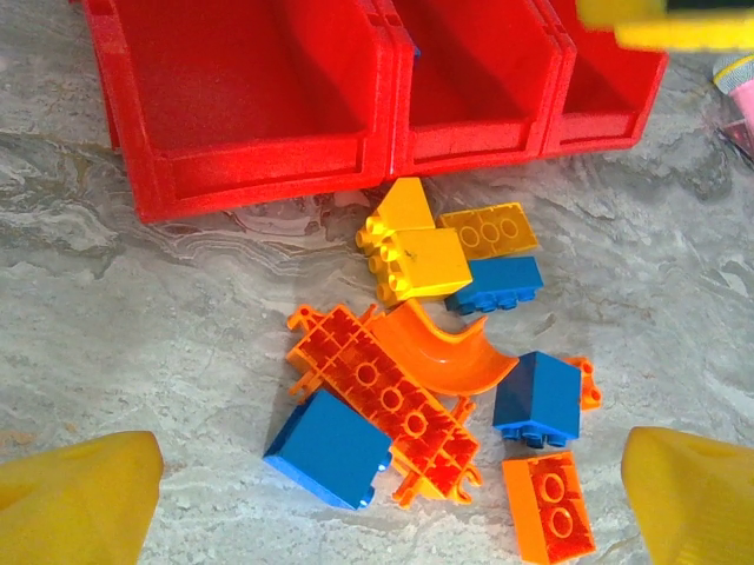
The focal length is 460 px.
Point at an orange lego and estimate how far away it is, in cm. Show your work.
Position in the image: (550, 520)
Edge pixels: (512, 516), (582, 500)
Size in the image = √((582 − 512)² + (516 − 500)²) = 72 px
Actual size ≈ 3.7 cm
Distance = focal length × actual size / size in the image = 460 × 3.7 / 72 = 23.6 cm
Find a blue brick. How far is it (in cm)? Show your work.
Position in the image: (537, 411)
Edge pixels: (496, 397), (579, 402)
Size in the image = √((579 − 496)² + (402 − 397)²) = 83 px
Actual size ≈ 4.2 cm
Distance = focal length × actual size / size in the image = 460 × 4.2 / 83 = 23.3 cm
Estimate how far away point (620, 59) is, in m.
0.354
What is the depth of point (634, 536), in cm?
26.6
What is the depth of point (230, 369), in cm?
20.8
